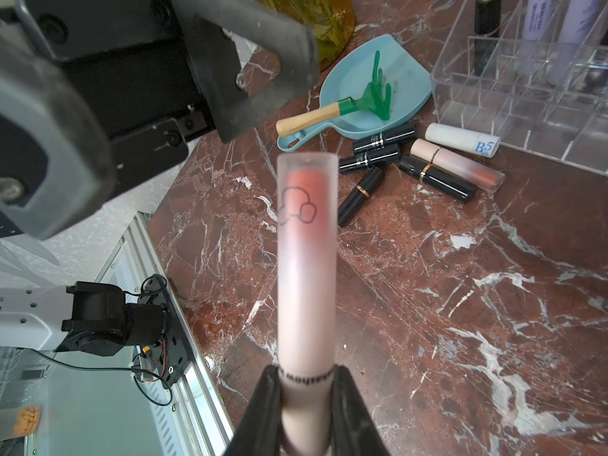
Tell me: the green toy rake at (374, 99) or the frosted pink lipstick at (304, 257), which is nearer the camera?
the frosted pink lipstick
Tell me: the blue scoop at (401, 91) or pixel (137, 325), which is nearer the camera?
the blue scoop at (401, 91)
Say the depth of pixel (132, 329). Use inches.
15.7 inches
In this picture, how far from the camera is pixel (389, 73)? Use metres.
0.351 metres
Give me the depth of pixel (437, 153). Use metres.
0.270 metres
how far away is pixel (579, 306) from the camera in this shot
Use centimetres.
19.8 centimetres
